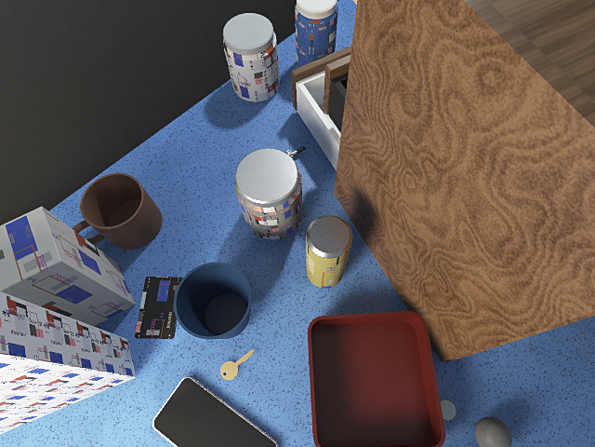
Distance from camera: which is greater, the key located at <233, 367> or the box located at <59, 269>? The key
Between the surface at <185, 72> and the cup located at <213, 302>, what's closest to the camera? The cup located at <213, 302>
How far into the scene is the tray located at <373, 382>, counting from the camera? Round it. 51 centimeters
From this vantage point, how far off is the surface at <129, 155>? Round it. 67 centimeters
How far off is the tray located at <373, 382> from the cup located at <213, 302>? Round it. 24 centimeters
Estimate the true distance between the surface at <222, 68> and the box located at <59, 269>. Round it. 69 centimeters
